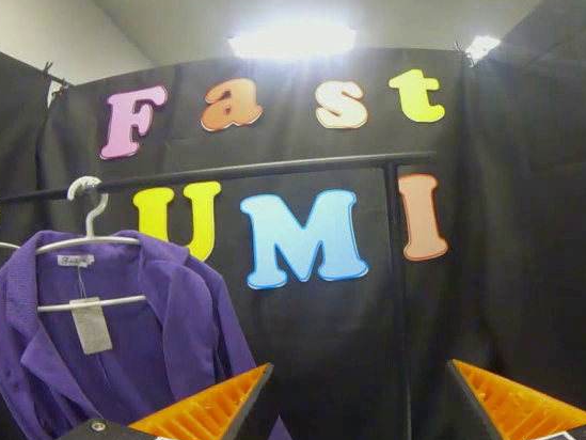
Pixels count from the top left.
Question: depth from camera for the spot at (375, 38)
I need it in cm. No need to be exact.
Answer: 270

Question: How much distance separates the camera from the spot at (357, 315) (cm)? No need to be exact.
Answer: 97

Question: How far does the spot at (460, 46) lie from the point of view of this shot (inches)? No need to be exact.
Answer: 102

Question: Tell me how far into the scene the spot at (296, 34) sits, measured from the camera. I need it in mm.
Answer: 2651

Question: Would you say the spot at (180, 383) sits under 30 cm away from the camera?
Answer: nope

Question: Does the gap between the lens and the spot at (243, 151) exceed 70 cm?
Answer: yep

